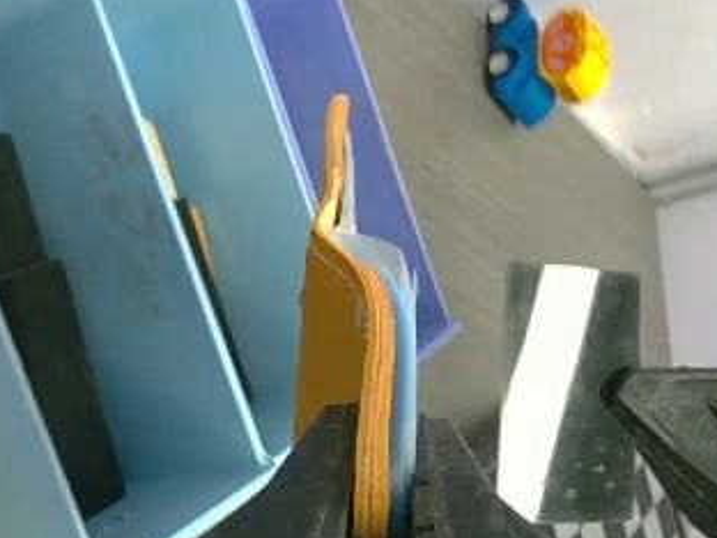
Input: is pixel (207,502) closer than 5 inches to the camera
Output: no
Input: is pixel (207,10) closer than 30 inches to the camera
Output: yes
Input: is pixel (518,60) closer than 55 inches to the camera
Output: yes
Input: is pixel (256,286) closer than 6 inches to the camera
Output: no
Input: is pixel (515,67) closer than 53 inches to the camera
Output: yes
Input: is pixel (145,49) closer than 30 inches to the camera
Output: yes
